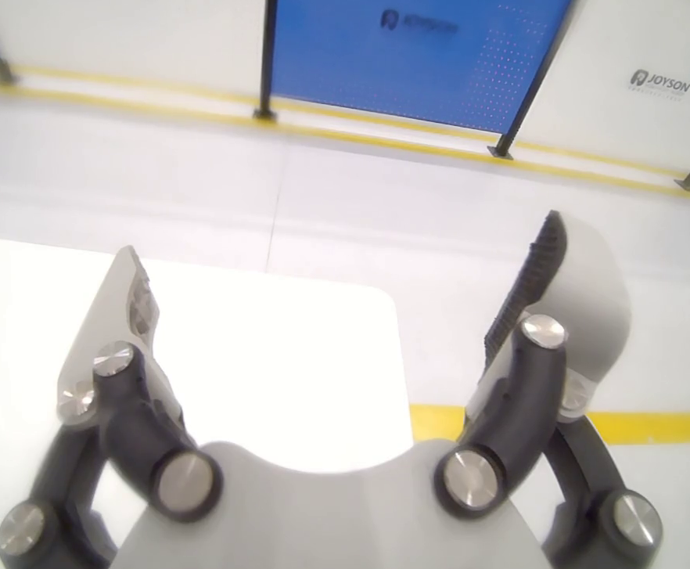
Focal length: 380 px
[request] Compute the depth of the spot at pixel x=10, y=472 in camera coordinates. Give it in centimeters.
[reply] The camera is 30.7 centimeters from the spot at pixel x=10, y=472.
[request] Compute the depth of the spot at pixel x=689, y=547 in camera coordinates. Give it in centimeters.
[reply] The camera is 101.4 centimeters from the spot at pixel x=689, y=547.
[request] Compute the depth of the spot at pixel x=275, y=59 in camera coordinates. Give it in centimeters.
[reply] The camera is 180.4 centimeters from the spot at pixel x=275, y=59.
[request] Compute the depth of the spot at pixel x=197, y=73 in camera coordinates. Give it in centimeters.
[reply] The camera is 185.4 centimeters from the spot at pixel x=197, y=73.
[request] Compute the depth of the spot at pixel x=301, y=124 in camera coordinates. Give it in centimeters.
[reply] The camera is 195.2 centimeters from the spot at pixel x=301, y=124.
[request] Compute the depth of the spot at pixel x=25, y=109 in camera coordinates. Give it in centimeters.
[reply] The camera is 162.5 centimeters from the spot at pixel x=25, y=109.
